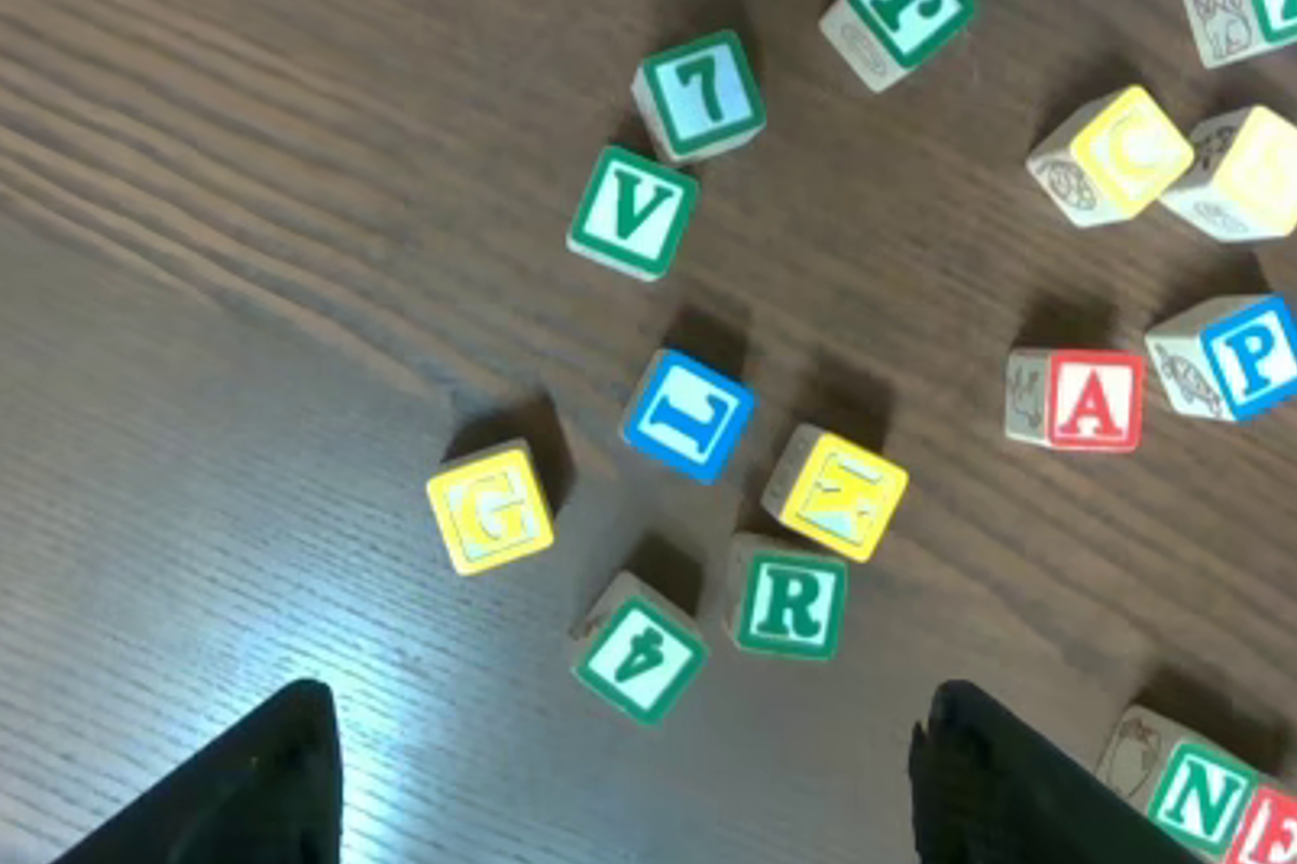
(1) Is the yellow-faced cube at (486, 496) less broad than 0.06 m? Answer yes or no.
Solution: Yes.
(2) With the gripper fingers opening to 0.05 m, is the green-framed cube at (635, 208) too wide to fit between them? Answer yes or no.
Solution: No.
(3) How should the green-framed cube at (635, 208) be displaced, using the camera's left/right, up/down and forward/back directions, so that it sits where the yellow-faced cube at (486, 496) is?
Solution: Left 0.043 m, down 0.083 m and forward 0.000 m.
